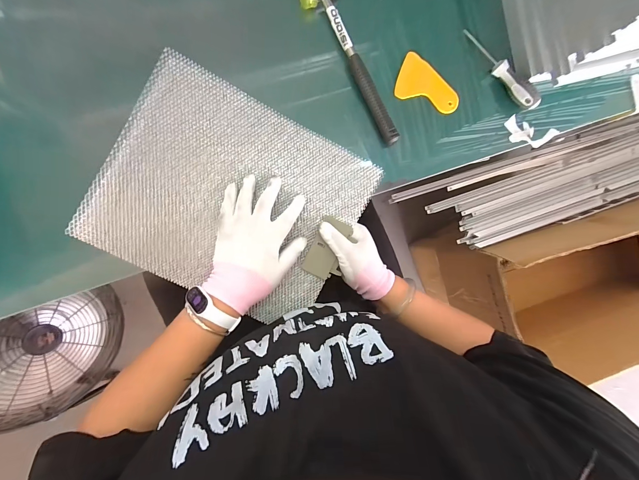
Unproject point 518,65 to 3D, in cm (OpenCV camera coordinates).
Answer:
(31.0, -27.2, 43.9)

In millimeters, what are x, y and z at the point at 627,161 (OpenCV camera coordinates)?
(717, -182, 654)

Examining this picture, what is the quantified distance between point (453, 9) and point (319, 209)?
49.4 cm

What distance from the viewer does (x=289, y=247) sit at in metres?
0.39

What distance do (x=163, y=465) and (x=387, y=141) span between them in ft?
1.42

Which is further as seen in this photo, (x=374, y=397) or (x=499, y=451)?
(x=374, y=397)

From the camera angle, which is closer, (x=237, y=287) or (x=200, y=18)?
(x=237, y=287)

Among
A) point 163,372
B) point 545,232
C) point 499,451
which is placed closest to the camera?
point 499,451

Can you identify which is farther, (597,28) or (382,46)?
(382,46)

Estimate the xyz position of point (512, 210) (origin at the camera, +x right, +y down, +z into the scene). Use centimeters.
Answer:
(44.0, -6.6, 64.1)

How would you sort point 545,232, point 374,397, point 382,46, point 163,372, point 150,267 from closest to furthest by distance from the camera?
point 374,397, point 163,372, point 150,267, point 545,232, point 382,46

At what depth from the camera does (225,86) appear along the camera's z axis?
38.2 cm

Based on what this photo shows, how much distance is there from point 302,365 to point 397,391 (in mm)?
86

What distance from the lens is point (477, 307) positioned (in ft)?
2.26

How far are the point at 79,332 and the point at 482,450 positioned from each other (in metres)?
1.07

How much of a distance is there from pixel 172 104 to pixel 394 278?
38.3cm

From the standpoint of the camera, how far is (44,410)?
2.663 ft

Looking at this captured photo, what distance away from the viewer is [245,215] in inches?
14.52

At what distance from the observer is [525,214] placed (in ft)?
2.11

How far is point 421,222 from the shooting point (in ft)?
3.74

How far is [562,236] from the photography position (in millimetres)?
600

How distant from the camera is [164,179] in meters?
0.38

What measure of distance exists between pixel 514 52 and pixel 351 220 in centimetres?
37.3
